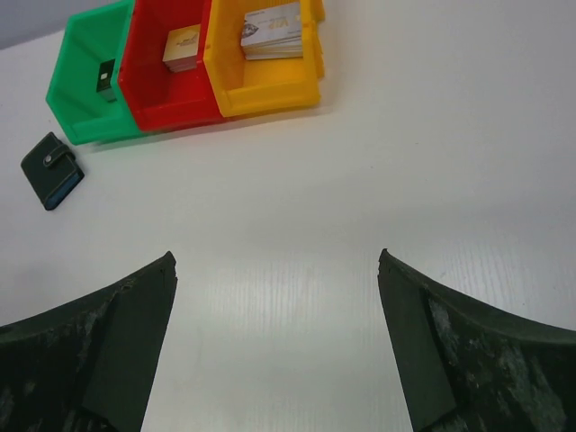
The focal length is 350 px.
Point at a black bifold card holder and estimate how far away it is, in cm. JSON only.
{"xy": [50, 168], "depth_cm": 51.0}
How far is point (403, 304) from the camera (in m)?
0.12
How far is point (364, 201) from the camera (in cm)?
36.3
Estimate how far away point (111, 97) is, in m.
0.53
